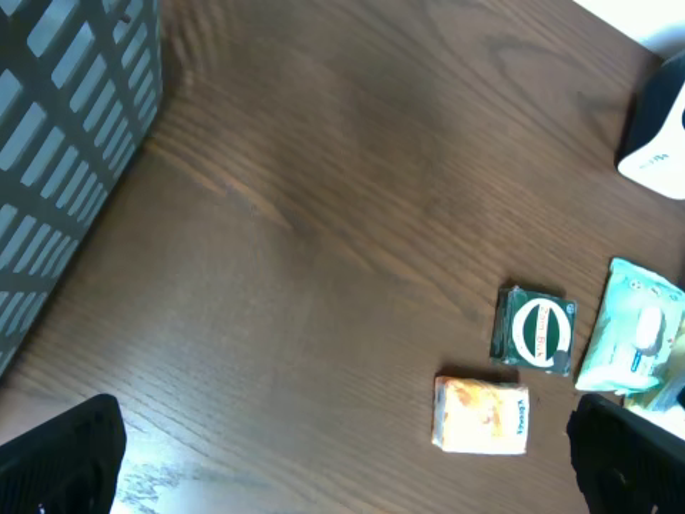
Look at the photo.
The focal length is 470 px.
1. What distance is the point at <421, 450> from the camera at? Use cm. Roughly is fine. Don't use digits.
thirty-seven centimetres
2. Is the separation between the point at <670, 270> and the camera under 100 centimetres? True or false?
true
3. How far into the scene is the point at <300, 357>, counting from the camera? Use cm. Roughly is fine. Don't use digits.
thirty-six centimetres
